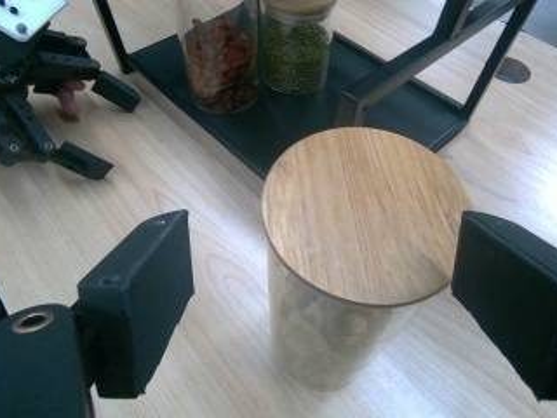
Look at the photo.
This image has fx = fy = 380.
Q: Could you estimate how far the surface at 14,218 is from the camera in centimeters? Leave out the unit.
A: 30.1
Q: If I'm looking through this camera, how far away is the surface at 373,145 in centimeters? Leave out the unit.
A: 13.4
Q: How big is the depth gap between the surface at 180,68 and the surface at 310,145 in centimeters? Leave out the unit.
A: 25.3
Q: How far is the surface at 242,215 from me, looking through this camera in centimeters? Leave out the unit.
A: 30.2
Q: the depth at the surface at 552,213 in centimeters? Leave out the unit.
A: 30.1
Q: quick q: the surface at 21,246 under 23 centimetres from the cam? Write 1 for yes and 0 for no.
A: 0
